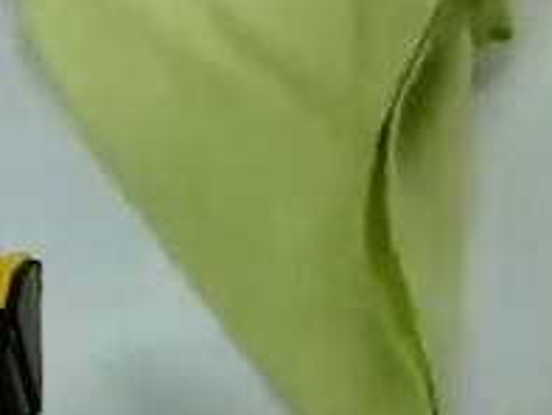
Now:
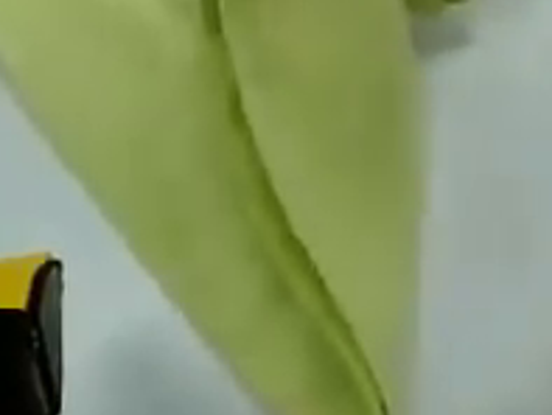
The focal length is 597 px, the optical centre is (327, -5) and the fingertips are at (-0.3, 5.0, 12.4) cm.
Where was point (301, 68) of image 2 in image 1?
[355, 93]
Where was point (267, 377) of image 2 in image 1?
[308, 391]
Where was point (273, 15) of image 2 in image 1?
[334, 43]
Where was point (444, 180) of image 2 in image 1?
[491, 204]
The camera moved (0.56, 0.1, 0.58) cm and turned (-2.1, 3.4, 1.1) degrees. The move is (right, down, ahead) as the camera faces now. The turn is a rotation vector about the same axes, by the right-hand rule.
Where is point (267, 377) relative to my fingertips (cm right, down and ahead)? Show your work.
Match in image 1: (308, 391)
Lens distortion: too large to triangulate
Depth ≈ 13.1 cm
Right of the camera ≈ -1.5 cm
Down from the camera ≈ 9.9 cm
From the fingertips = (right, down, depth) − fingertips = (-1.5, 9.9, 13.1) − (-0.3, 5.0, 12.4) = (-1.2, 4.9, 0.7) cm
Between the fingers? no
